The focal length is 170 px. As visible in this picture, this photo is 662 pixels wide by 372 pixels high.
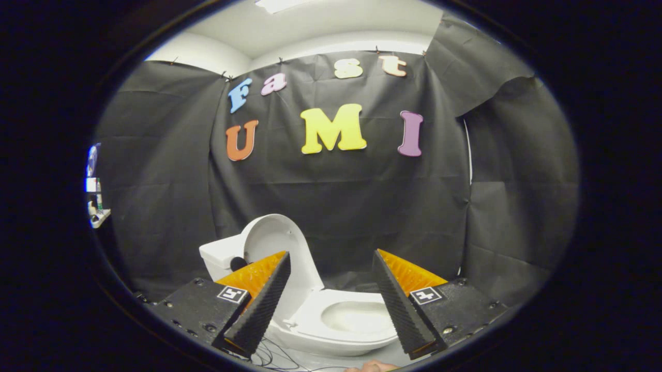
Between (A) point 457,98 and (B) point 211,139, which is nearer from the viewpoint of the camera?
(A) point 457,98

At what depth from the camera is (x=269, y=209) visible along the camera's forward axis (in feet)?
3.518

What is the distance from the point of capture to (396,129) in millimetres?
866

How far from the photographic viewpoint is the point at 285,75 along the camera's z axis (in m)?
0.975

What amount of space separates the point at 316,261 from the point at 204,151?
1.393 m

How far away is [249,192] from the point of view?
3.579 ft

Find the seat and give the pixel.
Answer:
(310, 315)

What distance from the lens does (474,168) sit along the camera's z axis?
2.213ft

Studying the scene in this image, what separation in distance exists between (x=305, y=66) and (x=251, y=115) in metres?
0.622

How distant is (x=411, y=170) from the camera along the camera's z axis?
2.918 ft

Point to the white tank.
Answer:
[219,255]

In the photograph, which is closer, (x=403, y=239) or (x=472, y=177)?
(x=472, y=177)

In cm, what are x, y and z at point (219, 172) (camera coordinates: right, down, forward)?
(-95.7, -15.5, 111.4)

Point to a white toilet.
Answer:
(331, 330)

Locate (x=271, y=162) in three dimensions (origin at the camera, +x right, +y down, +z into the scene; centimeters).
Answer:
(-42.5, -20.0, 104.0)

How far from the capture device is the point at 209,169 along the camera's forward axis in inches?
44.41

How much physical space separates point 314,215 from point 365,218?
315 millimetres

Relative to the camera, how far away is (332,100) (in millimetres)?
921

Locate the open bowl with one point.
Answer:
[356,316]

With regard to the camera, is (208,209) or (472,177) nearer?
(472,177)

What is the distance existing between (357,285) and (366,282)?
0.078 m
